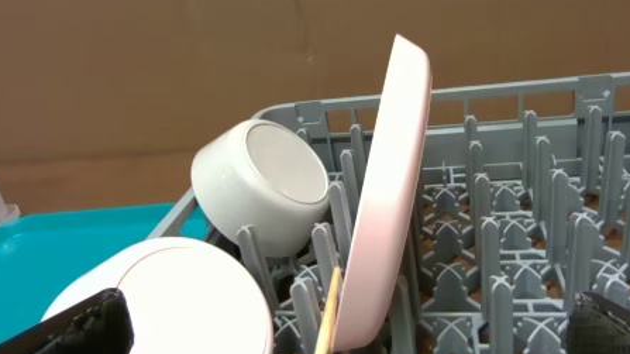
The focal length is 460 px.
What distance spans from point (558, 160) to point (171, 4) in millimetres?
504

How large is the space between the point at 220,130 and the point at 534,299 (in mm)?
498

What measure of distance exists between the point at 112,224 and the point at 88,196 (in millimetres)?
112

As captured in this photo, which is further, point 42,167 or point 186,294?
point 42,167

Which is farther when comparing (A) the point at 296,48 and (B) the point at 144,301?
(A) the point at 296,48

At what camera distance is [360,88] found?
1.966 feet

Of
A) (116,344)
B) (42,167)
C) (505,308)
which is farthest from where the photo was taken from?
(42,167)

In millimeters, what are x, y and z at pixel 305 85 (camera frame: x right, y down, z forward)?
(-12, -124, 615)

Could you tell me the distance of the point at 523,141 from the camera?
0.438 metres

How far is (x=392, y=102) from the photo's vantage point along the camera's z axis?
19.7 cm

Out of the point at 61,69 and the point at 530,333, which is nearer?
the point at 530,333

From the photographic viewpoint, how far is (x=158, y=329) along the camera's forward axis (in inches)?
9.09

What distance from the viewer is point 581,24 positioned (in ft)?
1.638

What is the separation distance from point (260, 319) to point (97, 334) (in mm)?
174

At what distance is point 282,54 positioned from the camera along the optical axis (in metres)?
0.600

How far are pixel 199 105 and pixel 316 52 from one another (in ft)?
0.636

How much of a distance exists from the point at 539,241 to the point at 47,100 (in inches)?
28.18

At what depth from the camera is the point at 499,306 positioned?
22.4 cm

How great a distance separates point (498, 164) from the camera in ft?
1.492

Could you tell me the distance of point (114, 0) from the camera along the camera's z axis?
2.014 ft

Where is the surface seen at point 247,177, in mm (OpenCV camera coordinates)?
(-47, 0, 329)

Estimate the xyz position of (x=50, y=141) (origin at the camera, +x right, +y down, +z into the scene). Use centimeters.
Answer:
(-42.7, -5.8, 76.6)

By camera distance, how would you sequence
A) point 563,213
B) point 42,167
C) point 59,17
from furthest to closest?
point 42,167 → point 59,17 → point 563,213
